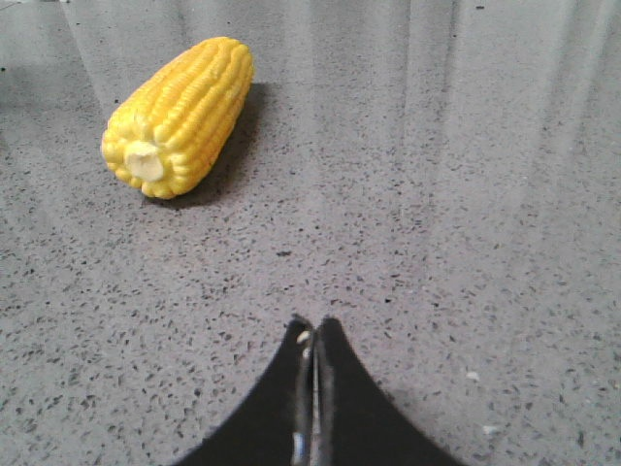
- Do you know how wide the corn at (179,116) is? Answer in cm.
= 5.0
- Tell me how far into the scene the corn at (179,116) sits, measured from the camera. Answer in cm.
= 21.7
